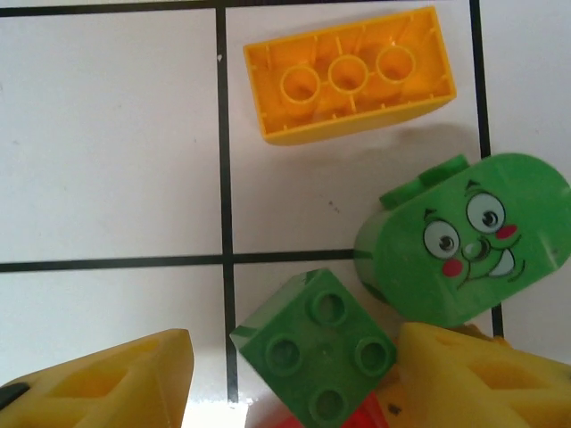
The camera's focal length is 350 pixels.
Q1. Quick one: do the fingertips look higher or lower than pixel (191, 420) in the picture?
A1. higher

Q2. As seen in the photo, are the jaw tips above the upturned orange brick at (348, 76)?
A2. no

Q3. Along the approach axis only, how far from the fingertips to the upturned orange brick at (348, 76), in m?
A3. 0.059 metres

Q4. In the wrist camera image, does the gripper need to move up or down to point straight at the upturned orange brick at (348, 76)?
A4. up

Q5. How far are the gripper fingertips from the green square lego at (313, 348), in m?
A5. 0.007 metres

